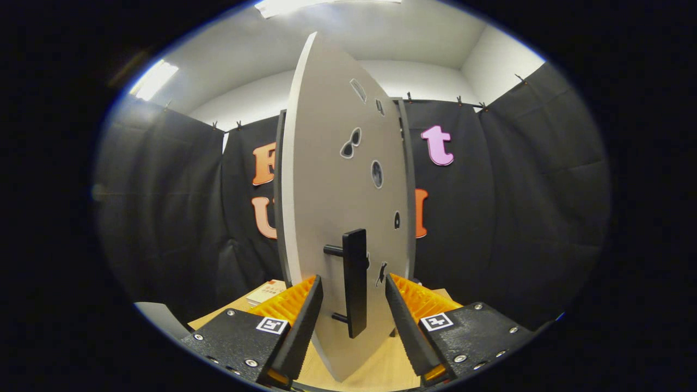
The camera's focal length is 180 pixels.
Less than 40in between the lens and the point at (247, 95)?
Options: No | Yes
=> No
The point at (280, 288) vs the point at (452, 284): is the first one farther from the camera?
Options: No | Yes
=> No
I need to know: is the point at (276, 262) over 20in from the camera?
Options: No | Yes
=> Yes
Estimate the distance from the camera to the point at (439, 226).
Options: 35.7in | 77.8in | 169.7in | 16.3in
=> 35.7in
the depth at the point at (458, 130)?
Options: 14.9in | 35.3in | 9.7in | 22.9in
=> 35.3in
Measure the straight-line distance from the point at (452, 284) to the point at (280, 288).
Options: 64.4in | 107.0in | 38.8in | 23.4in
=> 38.8in
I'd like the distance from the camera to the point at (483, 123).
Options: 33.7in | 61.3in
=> 33.7in
